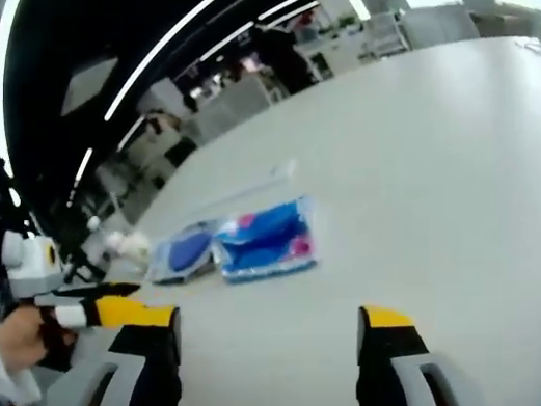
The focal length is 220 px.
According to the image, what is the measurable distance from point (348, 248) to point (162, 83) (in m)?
4.58

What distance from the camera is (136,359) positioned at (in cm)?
5.0

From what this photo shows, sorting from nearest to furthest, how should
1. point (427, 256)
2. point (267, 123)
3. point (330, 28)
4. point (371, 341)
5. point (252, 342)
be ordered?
point (371, 341) < point (427, 256) < point (252, 342) < point (267, 123) < point (330, 28)

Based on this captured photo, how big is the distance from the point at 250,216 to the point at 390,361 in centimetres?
29.2

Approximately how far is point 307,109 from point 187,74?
343.8 centimetres

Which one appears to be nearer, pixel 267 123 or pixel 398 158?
pixel 398 158

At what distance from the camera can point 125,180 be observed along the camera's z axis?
3.91 m

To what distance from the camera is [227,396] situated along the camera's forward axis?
5.83 inches

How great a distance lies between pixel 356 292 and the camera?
17.2 centimetres

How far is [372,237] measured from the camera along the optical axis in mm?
203

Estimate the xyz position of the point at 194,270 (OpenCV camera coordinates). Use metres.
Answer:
(-0.116, 0.103, 0.313)

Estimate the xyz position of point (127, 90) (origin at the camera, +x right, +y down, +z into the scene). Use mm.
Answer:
(-2769, -2236, 3227)

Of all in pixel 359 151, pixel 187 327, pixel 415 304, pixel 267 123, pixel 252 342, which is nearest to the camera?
pixel 415 304

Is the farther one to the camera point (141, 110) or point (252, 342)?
point (141, 110)

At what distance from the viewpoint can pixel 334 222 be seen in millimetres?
246

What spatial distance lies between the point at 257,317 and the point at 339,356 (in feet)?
0.32

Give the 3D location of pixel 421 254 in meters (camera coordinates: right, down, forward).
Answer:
(0.134, 0.044, 0.158)

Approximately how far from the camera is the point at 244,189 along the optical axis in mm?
436

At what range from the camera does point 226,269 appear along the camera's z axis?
27.2 cm

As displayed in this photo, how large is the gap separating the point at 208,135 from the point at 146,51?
3.47 metres

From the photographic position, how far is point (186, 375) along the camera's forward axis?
186 millimetres

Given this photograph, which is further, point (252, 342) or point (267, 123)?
point (267, 123)

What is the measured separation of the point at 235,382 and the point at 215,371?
3.1cm
